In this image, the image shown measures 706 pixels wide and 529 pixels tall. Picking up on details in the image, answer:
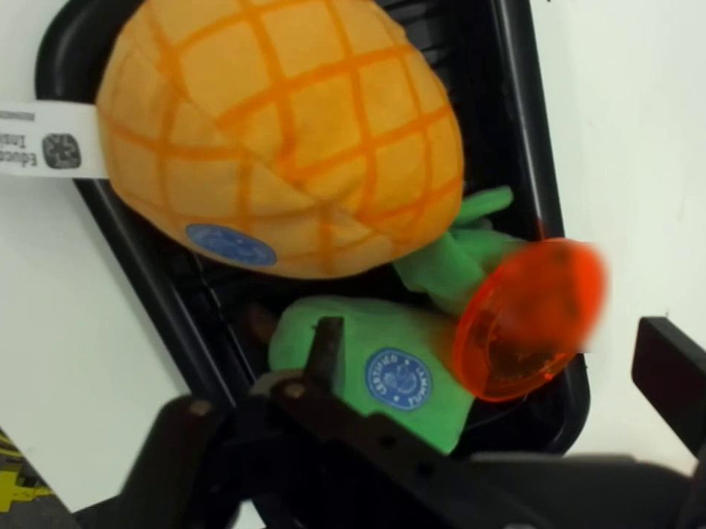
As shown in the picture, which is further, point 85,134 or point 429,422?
point 429,422

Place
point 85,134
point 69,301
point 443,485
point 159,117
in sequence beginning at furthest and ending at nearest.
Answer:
point 69,301, point 85,134, point 159,117, point 443,485

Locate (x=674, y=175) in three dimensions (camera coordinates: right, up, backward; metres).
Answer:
(0.143, 0.040, -0.233)

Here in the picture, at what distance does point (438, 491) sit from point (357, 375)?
105 mm

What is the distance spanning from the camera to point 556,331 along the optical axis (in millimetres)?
194

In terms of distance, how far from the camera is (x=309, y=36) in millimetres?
113

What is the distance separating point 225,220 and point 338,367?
0.156ft

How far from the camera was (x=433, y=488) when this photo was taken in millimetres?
80

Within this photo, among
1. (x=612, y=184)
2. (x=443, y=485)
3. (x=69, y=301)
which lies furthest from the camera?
(x=612, y=184)

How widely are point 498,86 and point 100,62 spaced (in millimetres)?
120

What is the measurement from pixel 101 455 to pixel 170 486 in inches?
6.81

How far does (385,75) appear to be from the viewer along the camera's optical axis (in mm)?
119

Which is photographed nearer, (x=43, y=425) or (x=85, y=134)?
(x=85, y=134)

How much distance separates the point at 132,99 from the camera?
0.115 m

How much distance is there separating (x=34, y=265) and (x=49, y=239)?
0.012 metres

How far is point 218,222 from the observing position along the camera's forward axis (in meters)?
0.125

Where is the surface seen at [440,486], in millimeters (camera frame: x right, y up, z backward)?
(13, -33, -80)

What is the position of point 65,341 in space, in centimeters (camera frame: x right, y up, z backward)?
(-11.0, -3.0, -21.4)

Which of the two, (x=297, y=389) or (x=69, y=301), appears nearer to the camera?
(x=297, y=389)

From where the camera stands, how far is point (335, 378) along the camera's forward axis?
0.134 metres

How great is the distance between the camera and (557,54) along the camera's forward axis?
20.3 centimetres

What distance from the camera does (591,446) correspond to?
294mm

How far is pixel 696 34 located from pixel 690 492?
204 millimetres
